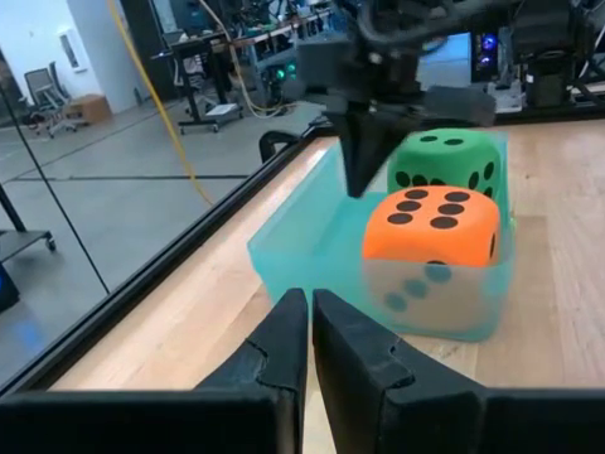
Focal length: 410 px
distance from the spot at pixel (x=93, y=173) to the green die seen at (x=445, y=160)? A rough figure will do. Estimated: 4115 millimeters.
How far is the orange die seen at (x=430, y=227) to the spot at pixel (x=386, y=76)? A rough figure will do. About 116 millimeters, straight-line.
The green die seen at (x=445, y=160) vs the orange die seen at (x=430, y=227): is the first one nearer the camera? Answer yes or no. No.
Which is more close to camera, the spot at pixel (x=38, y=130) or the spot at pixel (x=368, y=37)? Closer: the spot at pixel (x=368, y=37)
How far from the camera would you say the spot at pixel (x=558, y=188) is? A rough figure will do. About 454 millimeters from the camera.
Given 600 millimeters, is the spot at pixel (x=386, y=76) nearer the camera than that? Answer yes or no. Yes.
